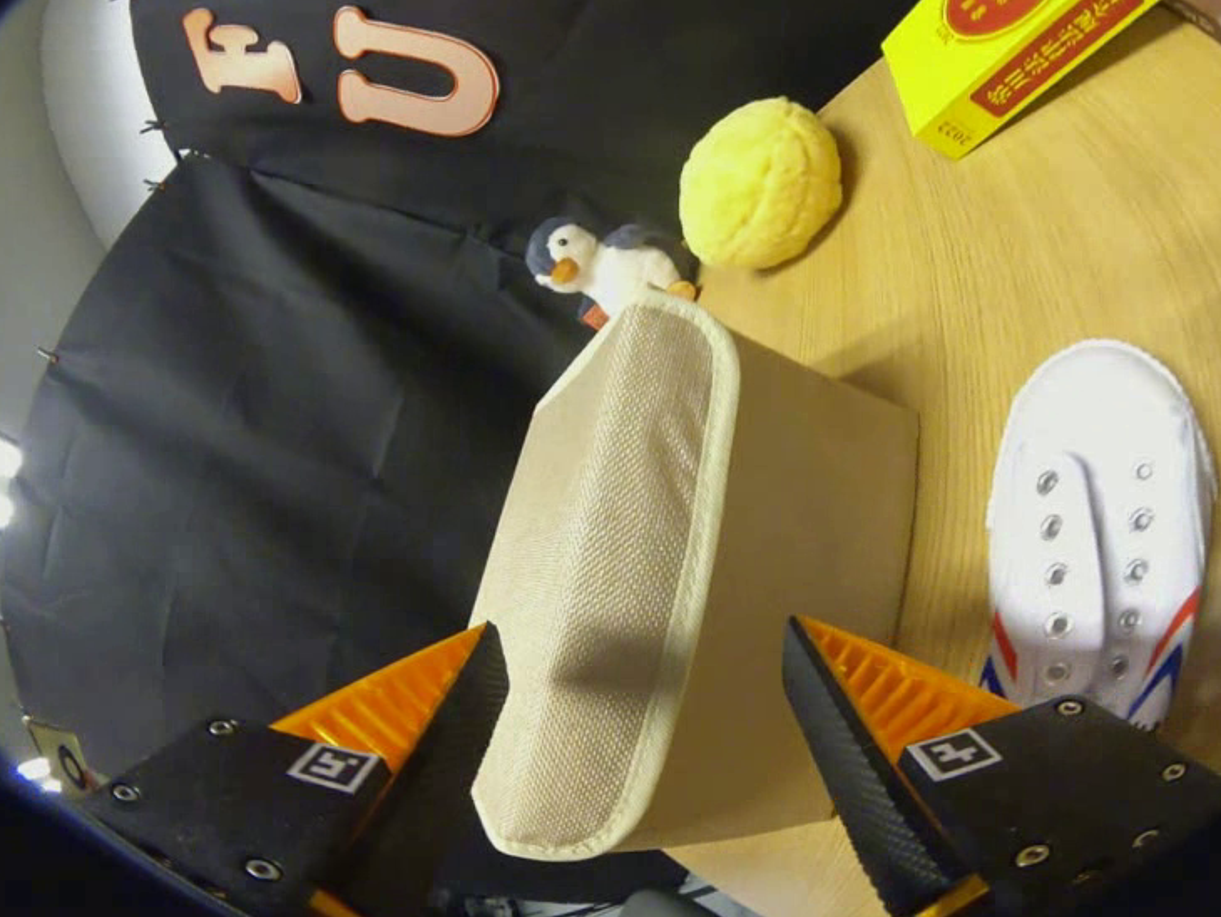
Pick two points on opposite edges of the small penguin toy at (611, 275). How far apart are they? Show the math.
Actual size ≈ 19.5 cm
Opposite edges: (529, 266), (690, 284)
Size in the image = √((690 - 529)² + (284 - 266)²) = 162 px
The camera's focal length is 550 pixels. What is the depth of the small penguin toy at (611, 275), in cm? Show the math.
Distance = focal length · actual size / size in the image = 550 · 19.5 / 162 = 66.2 cm
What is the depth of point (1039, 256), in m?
0.217
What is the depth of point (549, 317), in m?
1.077
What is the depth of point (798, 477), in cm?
21.7
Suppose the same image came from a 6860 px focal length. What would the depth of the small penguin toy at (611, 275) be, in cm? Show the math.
Distance = focal length · actual size / size in the image = 6860 · 19.5 / 162 = 825.7 cm
